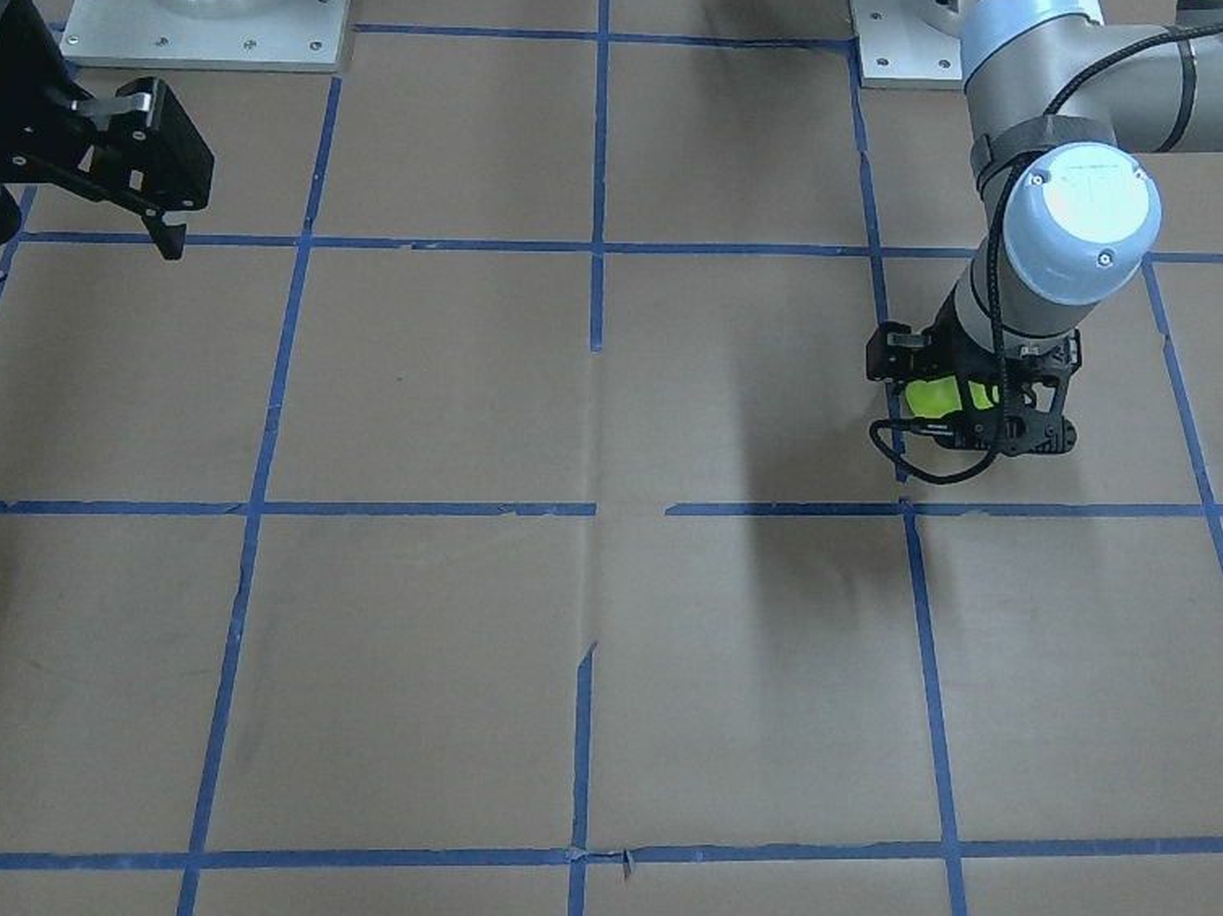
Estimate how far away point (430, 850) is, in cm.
73.0
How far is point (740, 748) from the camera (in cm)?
77.0
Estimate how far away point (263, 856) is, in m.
0.72
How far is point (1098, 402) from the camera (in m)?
0.92
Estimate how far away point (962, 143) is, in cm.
104.8
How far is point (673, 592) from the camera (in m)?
0.83
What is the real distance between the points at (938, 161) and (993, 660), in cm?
45.6
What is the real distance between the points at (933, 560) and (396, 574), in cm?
39.7
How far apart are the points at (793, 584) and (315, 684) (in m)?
0.34
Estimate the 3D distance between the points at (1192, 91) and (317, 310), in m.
0.67
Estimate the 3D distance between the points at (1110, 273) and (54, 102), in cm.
49.3
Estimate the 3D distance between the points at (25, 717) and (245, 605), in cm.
15.5
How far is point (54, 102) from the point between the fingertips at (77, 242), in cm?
11.7
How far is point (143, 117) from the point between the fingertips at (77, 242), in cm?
12.1
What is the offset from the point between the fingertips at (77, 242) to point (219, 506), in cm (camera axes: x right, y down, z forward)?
-5.3, 17.0, 29.6
